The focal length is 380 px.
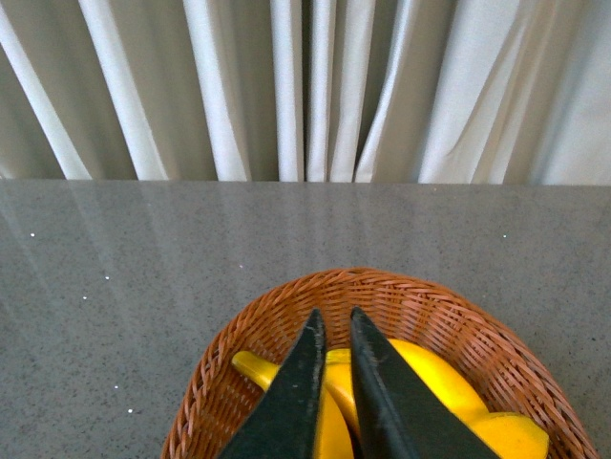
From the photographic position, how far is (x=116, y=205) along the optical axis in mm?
558

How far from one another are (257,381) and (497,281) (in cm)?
29.2

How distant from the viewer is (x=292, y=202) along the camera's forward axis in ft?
1.828

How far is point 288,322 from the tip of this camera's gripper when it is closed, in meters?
0.219

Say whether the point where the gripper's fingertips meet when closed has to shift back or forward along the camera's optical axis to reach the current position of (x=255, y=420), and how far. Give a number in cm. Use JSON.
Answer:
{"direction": "back", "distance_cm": 3.8}

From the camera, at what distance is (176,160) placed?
2.024ft

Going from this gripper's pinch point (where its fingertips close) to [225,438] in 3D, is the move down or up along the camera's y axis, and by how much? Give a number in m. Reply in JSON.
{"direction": "down", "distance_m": 0.113}

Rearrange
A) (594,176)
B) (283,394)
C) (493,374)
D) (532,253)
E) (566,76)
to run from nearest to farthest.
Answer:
(283,394) < (493,374) < (532,253) < (566,76) < (594,176)

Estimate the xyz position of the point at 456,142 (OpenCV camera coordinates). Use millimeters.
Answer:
(210, -127, 526)

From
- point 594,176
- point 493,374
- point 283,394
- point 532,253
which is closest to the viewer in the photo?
point 283,394

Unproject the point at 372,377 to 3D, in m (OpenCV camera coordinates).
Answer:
(0.013, 0.028, 0.074)

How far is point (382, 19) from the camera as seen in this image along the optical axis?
0.459 metres

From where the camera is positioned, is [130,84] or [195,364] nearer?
[195,364]

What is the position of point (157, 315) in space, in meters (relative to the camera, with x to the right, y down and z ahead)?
(-0.149, 0.082, 0.381)

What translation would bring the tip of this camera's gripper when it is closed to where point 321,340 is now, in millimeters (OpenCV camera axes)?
(-4, 1, -17)

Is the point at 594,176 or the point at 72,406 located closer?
the point at 72,406

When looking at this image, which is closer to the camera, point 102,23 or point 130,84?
point 102,23

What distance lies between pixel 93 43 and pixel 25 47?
0.287 ft

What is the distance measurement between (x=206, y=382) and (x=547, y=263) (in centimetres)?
39.7

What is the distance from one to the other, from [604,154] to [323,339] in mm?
634

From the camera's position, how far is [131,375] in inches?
12.79

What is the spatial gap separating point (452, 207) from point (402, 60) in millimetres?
210

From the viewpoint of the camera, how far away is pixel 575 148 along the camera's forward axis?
53.8 cm

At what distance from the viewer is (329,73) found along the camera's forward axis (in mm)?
478

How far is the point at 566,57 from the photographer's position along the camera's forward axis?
0.488 meters

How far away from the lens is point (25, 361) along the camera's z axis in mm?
337

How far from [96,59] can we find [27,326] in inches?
14.96
